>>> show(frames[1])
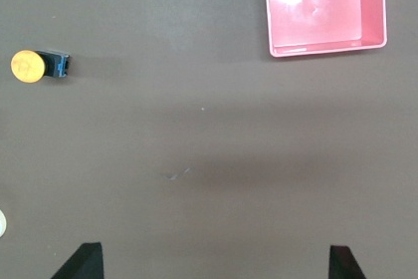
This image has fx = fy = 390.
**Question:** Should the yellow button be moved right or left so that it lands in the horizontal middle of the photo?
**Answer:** right

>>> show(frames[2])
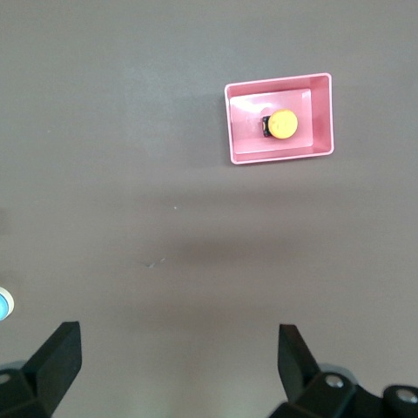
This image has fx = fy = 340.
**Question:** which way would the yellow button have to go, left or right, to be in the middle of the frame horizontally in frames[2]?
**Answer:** left

